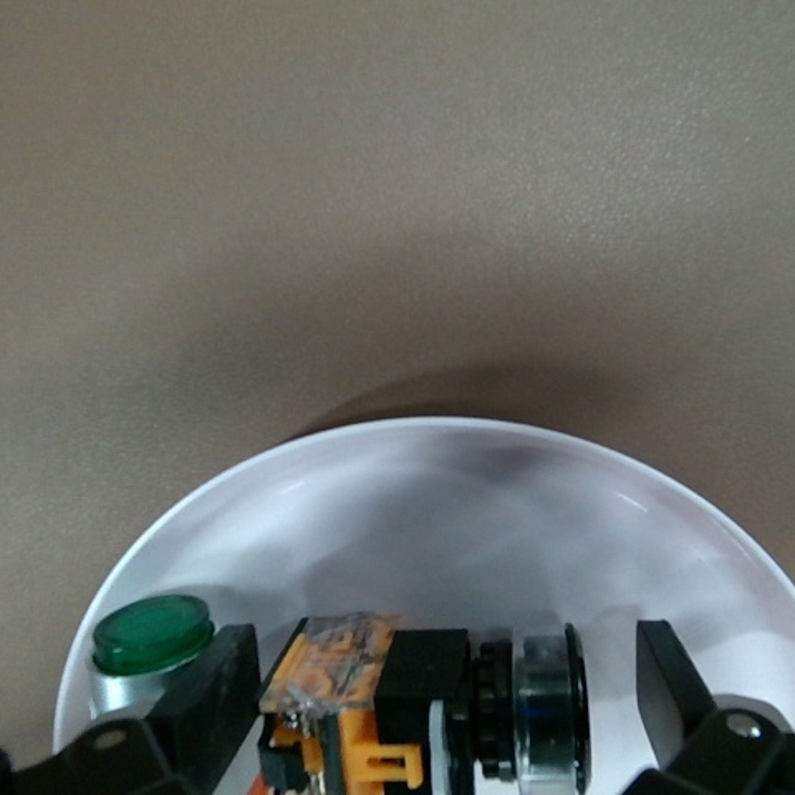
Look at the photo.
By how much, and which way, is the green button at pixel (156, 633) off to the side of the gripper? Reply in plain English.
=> The left/right displacement of the green button at pixel (156, 633) relative to the tool tip is 2.4 in left.
